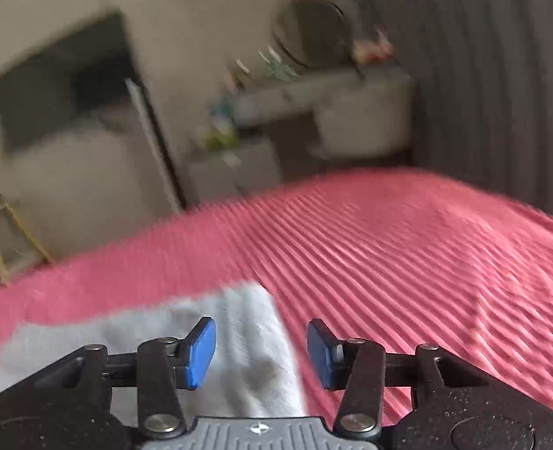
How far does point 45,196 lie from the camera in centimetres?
175.5

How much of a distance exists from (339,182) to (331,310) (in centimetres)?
38.6

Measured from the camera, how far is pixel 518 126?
2.961 ft

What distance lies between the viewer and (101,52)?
1.540 m

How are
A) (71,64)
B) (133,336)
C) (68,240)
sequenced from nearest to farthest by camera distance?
(133,336)
(71,64)
(68,240)

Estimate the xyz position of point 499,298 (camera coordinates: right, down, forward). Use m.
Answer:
(0.210, 0.064, 0.258)

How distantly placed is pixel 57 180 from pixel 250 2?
1.559 meters

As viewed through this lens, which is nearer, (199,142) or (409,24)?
(409,24)

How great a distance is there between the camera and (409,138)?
149.0 centimetres

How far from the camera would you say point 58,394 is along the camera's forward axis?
0.055 metres

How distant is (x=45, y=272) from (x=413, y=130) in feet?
5.474

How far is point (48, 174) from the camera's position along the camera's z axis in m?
1.726

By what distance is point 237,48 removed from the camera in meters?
1.680

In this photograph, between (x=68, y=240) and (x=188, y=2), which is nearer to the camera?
(x=188, y=2)

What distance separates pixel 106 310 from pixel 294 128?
135.7cm

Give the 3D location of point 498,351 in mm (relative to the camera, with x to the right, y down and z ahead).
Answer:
(177, 95, 208)

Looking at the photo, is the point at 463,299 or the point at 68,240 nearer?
the point at 463,299

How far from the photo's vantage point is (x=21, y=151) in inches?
63.77

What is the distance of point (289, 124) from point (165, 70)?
772mm

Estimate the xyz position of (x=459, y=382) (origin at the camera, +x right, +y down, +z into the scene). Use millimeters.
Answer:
(51, 42, 74)

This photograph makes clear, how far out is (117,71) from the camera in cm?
159.4

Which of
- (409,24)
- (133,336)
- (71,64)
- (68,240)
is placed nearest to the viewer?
(133,336)

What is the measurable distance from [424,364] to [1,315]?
73.4 cm
